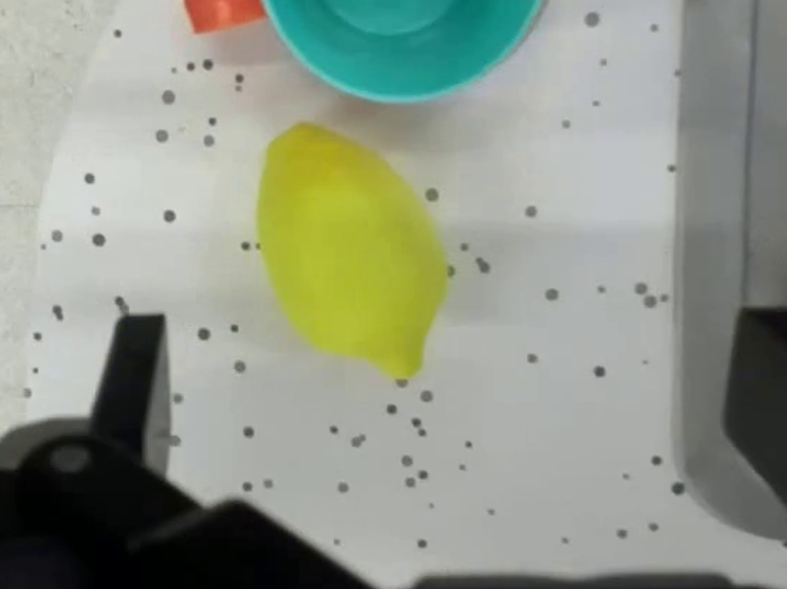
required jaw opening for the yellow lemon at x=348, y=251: 4.5 centimeters
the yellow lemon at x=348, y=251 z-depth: 22.1 centimeters
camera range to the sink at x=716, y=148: 23.9 centimeters
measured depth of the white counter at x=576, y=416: 25.8 centimeters
